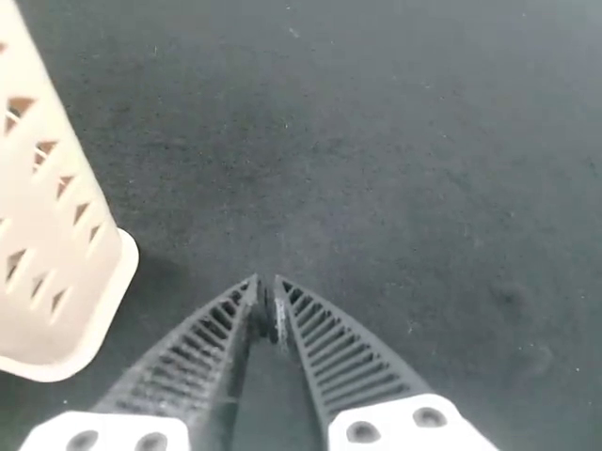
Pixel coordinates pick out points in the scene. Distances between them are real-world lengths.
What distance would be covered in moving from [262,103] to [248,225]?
85mm

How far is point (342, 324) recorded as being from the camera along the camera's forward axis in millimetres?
104

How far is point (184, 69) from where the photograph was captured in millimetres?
269

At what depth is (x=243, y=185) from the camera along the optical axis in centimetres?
23.2

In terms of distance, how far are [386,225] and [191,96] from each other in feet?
0.46

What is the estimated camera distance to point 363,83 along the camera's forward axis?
0.912 feet

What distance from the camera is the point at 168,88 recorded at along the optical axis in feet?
0.85

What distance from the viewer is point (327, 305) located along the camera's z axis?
111 millimetres

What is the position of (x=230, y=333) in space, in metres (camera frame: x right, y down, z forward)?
(-0.016, 0.028, 0.105)

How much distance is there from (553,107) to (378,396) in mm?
274

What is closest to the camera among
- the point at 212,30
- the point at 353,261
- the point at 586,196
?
the point at 353,261

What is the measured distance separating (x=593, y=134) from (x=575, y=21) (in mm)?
120

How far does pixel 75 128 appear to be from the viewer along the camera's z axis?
0.783 feet

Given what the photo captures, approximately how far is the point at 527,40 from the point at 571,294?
0.20 meters

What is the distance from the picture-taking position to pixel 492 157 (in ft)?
0.84

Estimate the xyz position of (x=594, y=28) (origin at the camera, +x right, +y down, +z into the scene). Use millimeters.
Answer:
(234, -149, 332)

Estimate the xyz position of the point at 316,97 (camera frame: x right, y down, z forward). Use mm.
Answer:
(13, -77, 269)

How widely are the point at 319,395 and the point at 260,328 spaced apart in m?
0.04

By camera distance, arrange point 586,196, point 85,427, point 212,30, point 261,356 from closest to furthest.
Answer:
point 85,427 < point 261,356 < point 586,196 < point 212,30

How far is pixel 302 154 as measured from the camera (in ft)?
0.81

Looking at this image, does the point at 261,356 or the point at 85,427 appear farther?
the point at 261,356

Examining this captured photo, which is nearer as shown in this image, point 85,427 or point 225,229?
point 85,427

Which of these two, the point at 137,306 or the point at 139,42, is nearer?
the point at 137,306
